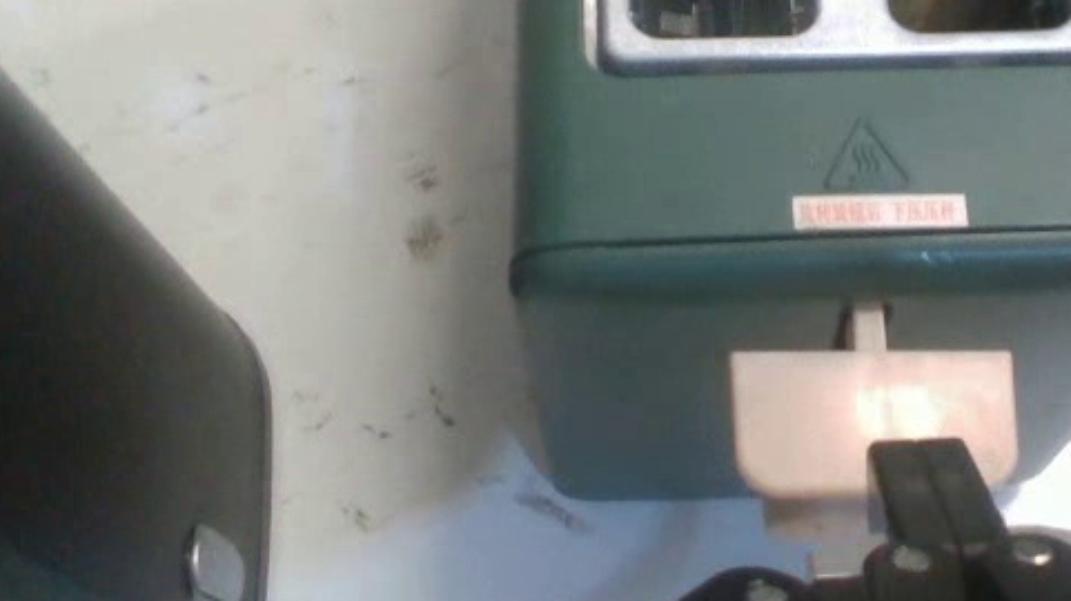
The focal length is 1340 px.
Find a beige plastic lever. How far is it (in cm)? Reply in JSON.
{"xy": [871, 417], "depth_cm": 23.3}
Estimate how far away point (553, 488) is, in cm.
37.6
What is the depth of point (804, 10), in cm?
25.9
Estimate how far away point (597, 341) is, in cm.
25.2
